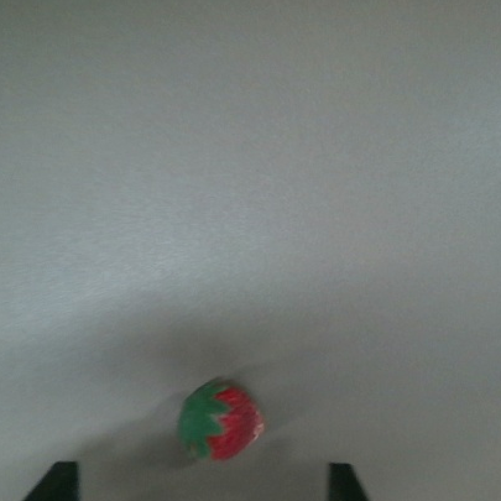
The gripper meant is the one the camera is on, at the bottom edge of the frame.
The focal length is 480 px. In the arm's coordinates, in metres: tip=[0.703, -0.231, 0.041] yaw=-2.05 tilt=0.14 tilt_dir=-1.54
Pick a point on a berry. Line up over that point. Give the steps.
Berry: pixel (222, 419)
Where the gripper would land: (199, 451)
Offset right in the picture ≈ 0.009 m
Offset up in the picture ≈ 0.013 m
Picture right, in the arm's axes = (cos(yaw), sin(yaw)) = (cos(-2.05), sin(-2.05)) = (-0.461, -0.887)
Picture up, in the arm's axes = (-sin(yaw), cos(yaw)) = (0.887, -0.461)
Move = offset right × picture right + offset up × picture up = 0.009 × (-0.461, -0.887) + 0.013 × (0.887, -0.461) = (0.007, -0.014) m
New position = tip + move = (0.703, -0.231) + (0.007, -0.014) = (0.710, -0.245) m
Distance to move = √(0.007² + (-0.014)²) = 0.016 m
Lined up before moving (within 0.02 m)? 0.016 < 0.02, so yes
